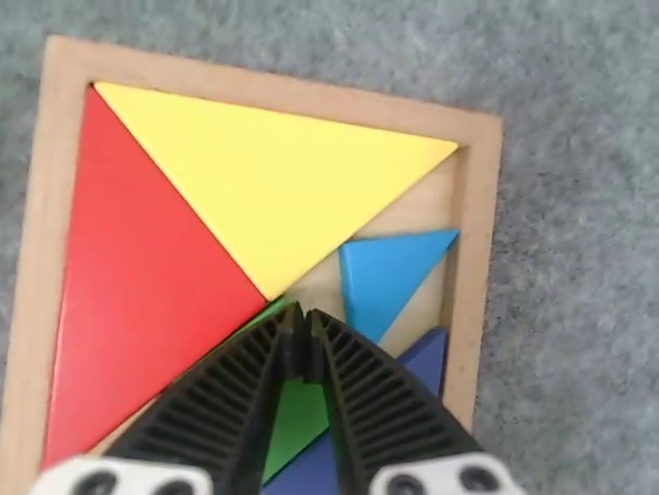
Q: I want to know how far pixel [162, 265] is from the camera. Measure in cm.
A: approx. 14.0 cm
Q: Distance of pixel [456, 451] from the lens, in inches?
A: approx. 3.3 in
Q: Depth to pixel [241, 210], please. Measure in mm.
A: approx. 144 mm
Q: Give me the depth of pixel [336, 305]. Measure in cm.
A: approx. 15.7 cm
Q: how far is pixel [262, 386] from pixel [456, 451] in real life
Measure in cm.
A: approx. 4.2 cm
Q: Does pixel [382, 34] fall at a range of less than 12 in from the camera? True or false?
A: true
